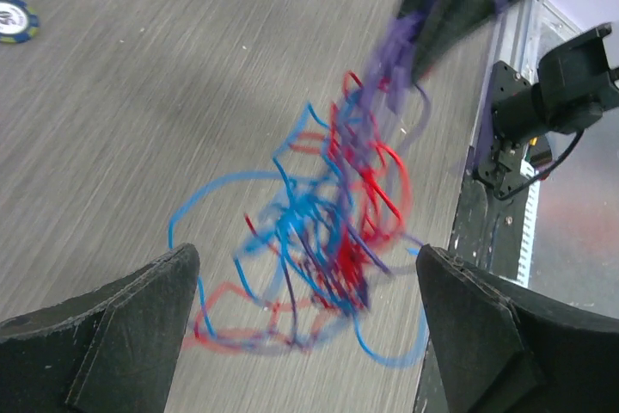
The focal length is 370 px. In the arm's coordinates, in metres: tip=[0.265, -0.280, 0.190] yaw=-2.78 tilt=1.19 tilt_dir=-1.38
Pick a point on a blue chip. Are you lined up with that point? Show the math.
Blue chip: pixel (5, 21)
Spot straight below the gripper: (230, 285)
Gap right in the picture ≈ -0.184 m
Gap up in the picture ≈ 0.190 m
Picture right, in the arm's axes = (cos(yaw), sin(yaw)) = (cos(-2.78), sin(-2.78)) = (-0.935, -0.354)
Picture up, in the arm's axes = (-sin(yaw), cos(yaw)) = (0.354, -0.935)
Move = gap right × picture right + gap up × picture up = -0.184 × (-0.935, -0.354) + 0.190 × (0.354, -0.935) = (0.239, -0.113) m
Target = tip + move = (0.265, -0.280) + (0.239, -0.113) = (0.504, -0.393) m
Distance to move = √(0.239² + (-0.113)²) = 0.264 m
Lined up (within 0.02 m)? 0.264 ≥ 0.02, so no
